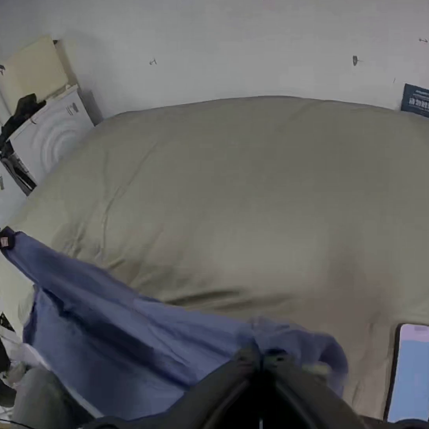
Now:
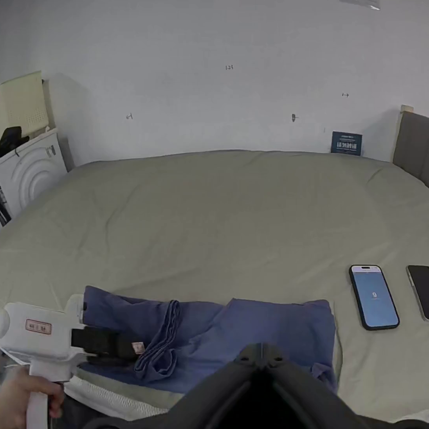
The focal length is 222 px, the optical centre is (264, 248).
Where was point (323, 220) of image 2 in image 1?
[382, 231]
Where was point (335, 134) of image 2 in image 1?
[407, 88]
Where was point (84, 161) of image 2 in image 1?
[112, 113]
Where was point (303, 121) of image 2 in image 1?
[367, 67]
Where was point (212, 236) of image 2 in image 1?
[222, 242]
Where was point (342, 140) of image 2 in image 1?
[416, 96]
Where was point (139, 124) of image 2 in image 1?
[166, 69]
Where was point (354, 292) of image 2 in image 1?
[391, 371]
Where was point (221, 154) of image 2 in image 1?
[261, 102]
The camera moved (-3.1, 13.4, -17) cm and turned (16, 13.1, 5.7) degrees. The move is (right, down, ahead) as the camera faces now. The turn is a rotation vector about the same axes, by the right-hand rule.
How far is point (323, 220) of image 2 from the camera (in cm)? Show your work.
In image 1: (382, 231)
Lens distortion: too large to triangulate
Depth ≈ 56.9 cm
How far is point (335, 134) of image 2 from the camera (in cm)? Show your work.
In image 1: (407, 88)
Lens distortion: too large to triangulate
Depth ≈ 108.9 cm
